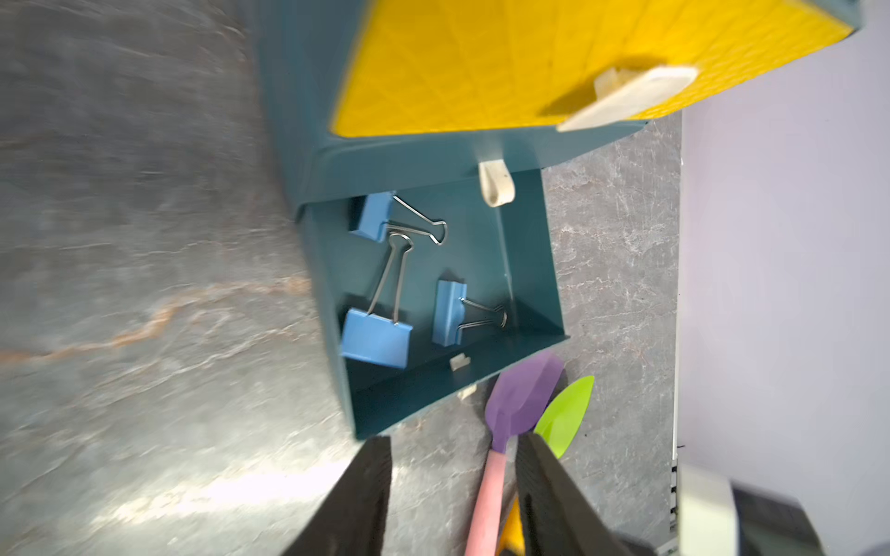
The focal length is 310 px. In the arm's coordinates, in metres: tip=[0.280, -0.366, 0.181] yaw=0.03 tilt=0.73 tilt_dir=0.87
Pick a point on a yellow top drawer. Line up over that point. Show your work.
Yellow top drawer: pixel (530, 63)
Going straight down, the gripper lands at: (336, 356)
Gap right in the image ≈ 0.004 m
Gap up in the image ≈ 0.096 m
Image right, in the arm's axes = (cos(yaw), sin(yaw)) = (cos(0.03), sin(0.03)) = (1.000, 0.030)
Image up, in the arm's axes = (-sin(yaw), cos(yaw)) = (-0.030, 1.000)
Move = gap right × image right + gap up × image up = 0.004 × (1.000, 0.030) + 0.096 × (-0.030, 1.000) = (0.001, 0.096) m
Goal = tip + move = (0.280, -0.366) + (0.001, 0.096) = (0.281, -0.270) m
Distance to move = √(0.001² + 0.096²) = 0.096 m
Already lined up (within 0.02 m)? 0.096 ≥ 0.02, so no
